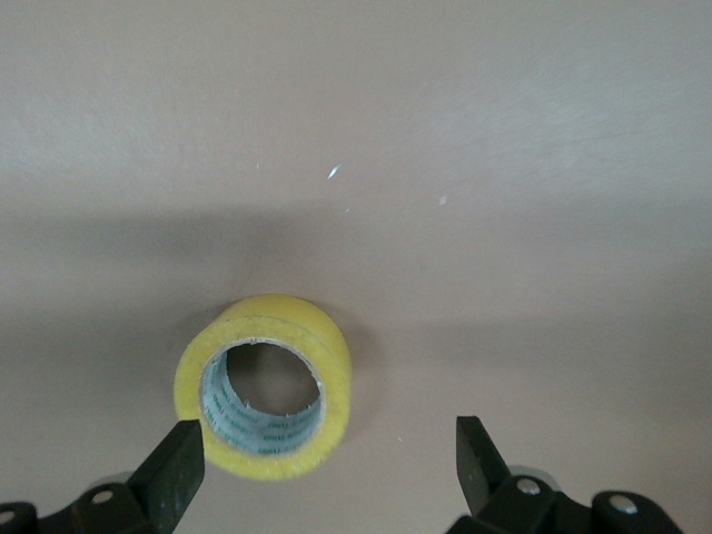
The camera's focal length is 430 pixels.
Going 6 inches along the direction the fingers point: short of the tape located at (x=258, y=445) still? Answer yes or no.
no
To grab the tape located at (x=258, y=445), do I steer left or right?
From what I can see, left.
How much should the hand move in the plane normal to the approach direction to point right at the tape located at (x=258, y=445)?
The gripper should go 2.1 inches to the left and 2.7 inches down.
